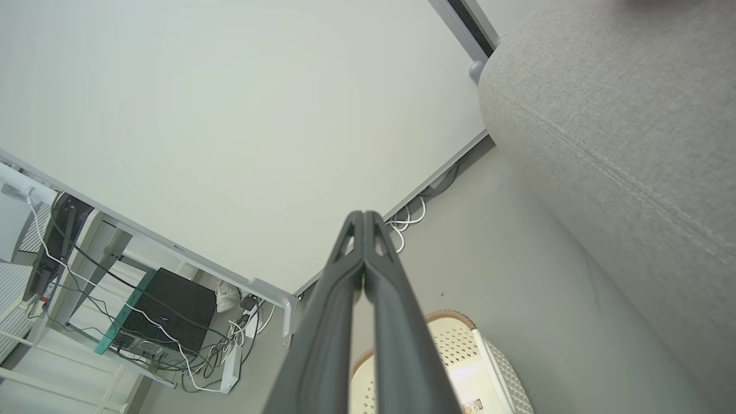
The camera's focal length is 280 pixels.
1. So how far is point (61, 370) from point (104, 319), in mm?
1058
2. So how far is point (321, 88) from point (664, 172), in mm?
621
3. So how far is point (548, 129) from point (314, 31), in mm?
523
